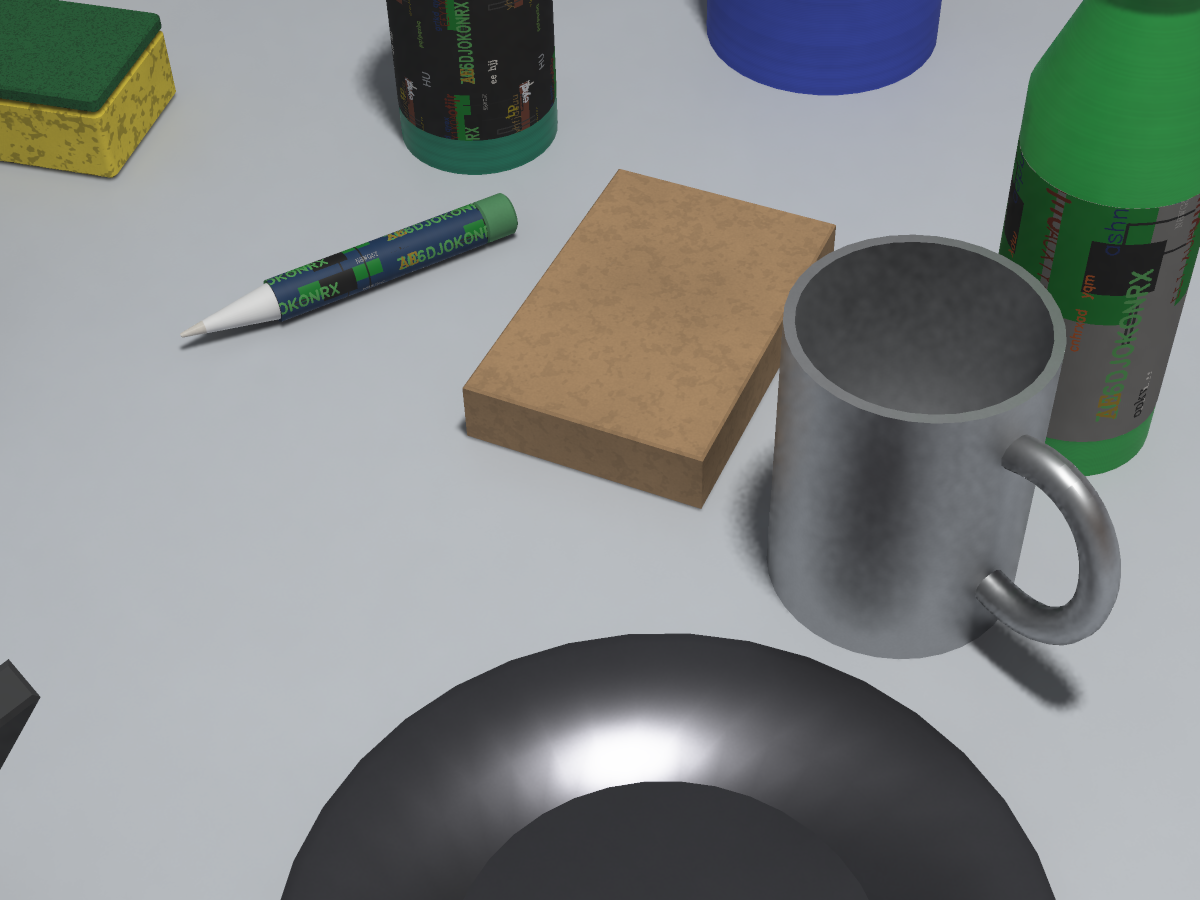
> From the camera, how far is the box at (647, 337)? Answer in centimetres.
Roughly 56.7 cm.
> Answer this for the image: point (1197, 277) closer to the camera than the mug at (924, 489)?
no
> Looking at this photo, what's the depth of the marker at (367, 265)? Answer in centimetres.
The depth is 60.8 cm.
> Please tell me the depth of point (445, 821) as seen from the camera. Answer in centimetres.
I'd say 46.2 cm.
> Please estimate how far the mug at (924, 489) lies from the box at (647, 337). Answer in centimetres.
It's about 13.5 cm.
